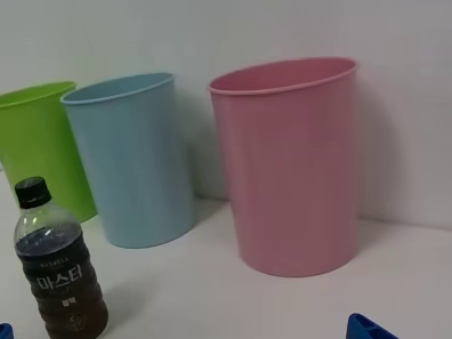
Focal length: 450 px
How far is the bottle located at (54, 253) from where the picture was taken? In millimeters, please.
Somewhere near 431 millimeters.
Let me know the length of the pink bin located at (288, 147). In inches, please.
Around 10.4 inches, longest side.
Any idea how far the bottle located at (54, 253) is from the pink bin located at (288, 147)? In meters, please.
~0.253 meters
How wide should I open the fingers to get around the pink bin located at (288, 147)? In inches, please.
The pink bin located at (288, 147): about 5.6 inches.
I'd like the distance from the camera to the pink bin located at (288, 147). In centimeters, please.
Roughly 45.3 centimeters from the viewpoint.
